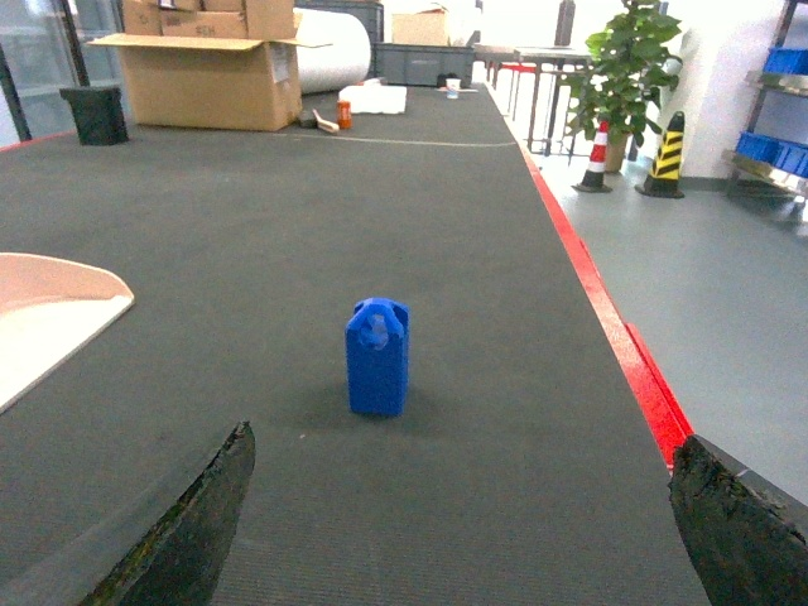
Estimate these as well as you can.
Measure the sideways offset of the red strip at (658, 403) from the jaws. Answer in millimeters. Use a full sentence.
Measured sideways from the fingers, the position of the red strip at (658, 403) is 205mm to the right.
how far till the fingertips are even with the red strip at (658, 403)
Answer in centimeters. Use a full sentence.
Ignoring sideways offset, the red strip at (658, 403) is ahead of the fingertips along the tool axis by 27.5cm.
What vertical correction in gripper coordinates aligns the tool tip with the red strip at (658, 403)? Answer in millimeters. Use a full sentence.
For the arm to point straight at the red strip at (658, 403), its up/down shift in gripper coordinates is 225mm down.
